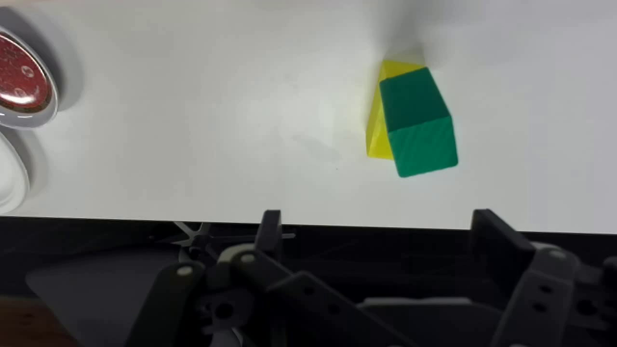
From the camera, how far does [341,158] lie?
28.7 cm

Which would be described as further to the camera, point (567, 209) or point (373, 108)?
point (567, 209)

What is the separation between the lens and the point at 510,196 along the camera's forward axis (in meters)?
0.29

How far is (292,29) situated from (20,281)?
2.28 meters

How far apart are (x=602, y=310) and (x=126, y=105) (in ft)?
0.99

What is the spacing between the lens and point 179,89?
261 millimetres

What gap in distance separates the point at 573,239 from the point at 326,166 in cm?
136.4

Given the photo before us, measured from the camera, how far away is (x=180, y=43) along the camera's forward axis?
239mm

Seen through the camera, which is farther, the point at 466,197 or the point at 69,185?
the point at 69,185

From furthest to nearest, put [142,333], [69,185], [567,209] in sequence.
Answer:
[69,185]
[567,209]
[142,333]

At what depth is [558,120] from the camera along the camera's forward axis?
0.25 m

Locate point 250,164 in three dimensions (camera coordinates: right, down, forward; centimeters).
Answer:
(-5.0, -0.9, 29.8)

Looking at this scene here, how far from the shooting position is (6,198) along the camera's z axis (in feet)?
1.10

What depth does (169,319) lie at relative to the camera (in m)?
0.09

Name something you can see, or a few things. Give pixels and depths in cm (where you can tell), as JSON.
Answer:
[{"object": "green notched block", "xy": [418, 113], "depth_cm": 17.0}, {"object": "yellow block", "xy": [379, 128]}, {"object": "red tin", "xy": [21, 80], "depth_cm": 26.2}]

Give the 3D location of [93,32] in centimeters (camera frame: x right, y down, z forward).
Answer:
(-14.7, -9.7, 24.0)

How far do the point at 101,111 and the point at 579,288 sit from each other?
1.024 feet

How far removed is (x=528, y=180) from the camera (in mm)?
284
